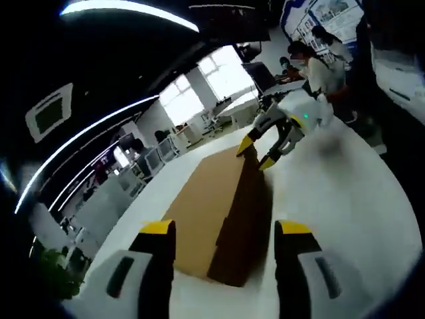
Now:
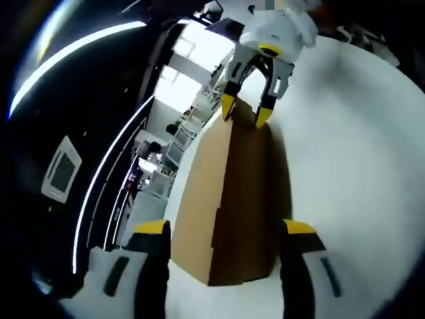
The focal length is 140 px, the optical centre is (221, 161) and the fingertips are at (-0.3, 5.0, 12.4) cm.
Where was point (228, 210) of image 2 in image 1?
[232, 221]
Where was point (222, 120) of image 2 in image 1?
[235, 155]
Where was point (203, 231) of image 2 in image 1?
[207, 234]
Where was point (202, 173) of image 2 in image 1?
[204, 188]
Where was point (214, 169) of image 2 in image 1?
[223, 188]
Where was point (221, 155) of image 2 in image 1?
[232, 180]
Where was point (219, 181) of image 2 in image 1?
[229, 198]
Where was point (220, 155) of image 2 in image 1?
[230, 179]
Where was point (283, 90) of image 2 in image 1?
[289, 150]
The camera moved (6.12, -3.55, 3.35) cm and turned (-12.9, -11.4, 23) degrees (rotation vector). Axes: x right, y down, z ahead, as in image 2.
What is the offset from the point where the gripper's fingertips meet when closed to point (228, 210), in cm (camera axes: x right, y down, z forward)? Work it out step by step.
Same point in image 1: (232, 221)
Lens distortion: small
With the camera's turn undone = (232, 221) rotated by (12.9, 11.4, -23) degrees = (275, 175)
Shift in x = 275 - 228 = 47 px
Pixels from centre = 275 - 221 = 54 px
Depth = (focal length × move right - pixels from centre × move ahead) / shift = (140 × 6.12 - 54 × 3.35) / 47 = (856.8 - 180.9) / 47 = 675.9 / 47 = 14.4 cm
Right of the camera ≈ 0.7 cm
Down from the camera ≈ 5.3 cm
From the fingertips = (right, down, depth) - fingertips = (0.7, 5.3, 14.4) - (-0.3, 5.0, 12.4) = (1.0, 0.3, 2.0) cm
Is that point where the fingertips would close? no
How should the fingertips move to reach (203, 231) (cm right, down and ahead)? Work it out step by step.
Same point in image 1: (207, 234)
Lens distortion: small
With the camera's turn undone = (207, 234) rotated by (12.9, 11.4, -23) degrees = (256, 193)
Shift in x = 256 - 203 = 53 px
Pixels from centre = 256 - 221 = 35 px
Depth = (focal length × move right - pixels from centre × move ahead) / shift = (140 × 6.12 - 35 × 3.35) / 53 = (856.8 - 117.25) / 53 = 739.55 / 53 = 14.0 cm
Right of the camera ≈ -2.0 cm
Down from the camera ≈ 7.7 cm
From the fingertips = (right, down, depth) - fingertips = (-2.0, 7.7, 14.0) - (-0.3, 5.0, 12.4) = (-1.7, 2.7, 1.6) cm
Is that point where the fingertips would close? no
